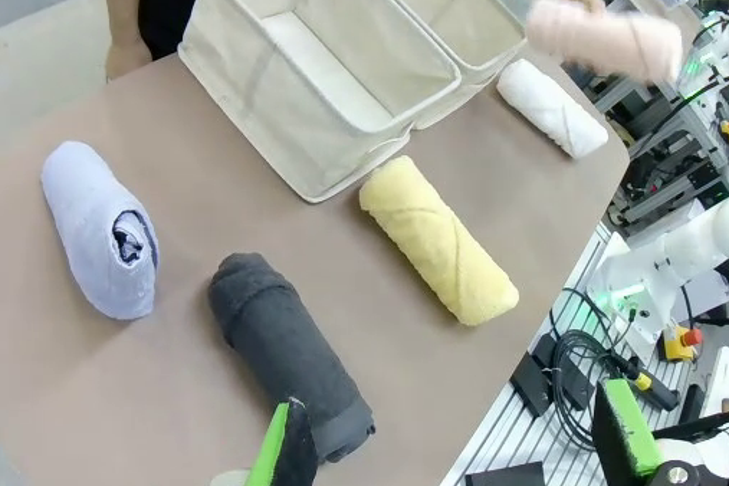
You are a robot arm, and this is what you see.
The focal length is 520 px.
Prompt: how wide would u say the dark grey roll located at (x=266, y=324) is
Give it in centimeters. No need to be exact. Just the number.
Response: 7

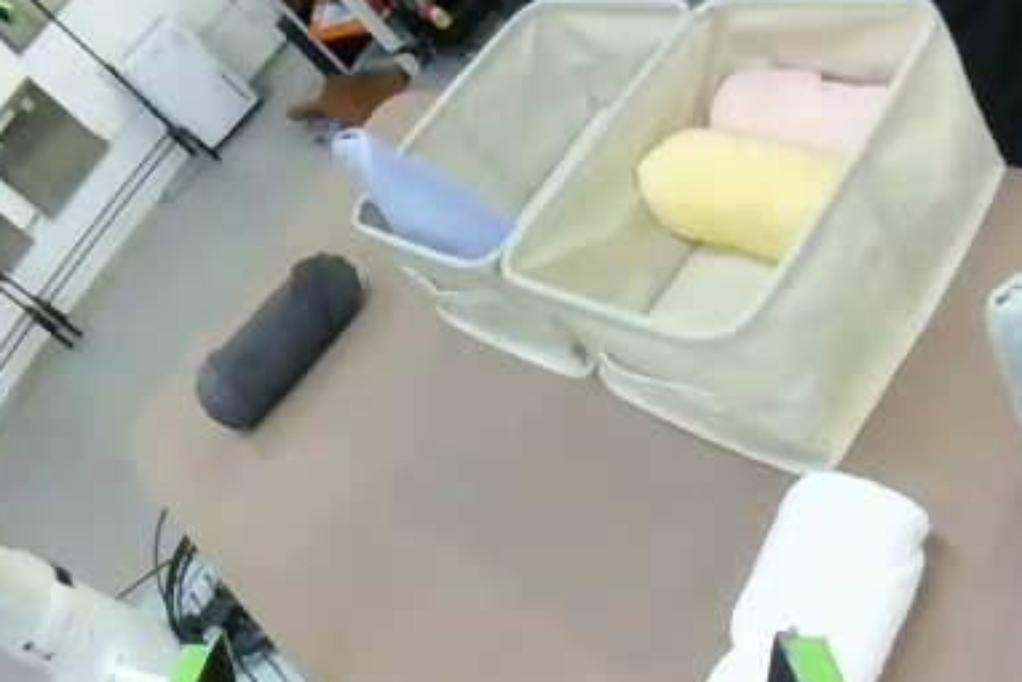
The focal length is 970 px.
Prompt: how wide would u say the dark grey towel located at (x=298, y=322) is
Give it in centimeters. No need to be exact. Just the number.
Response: 8

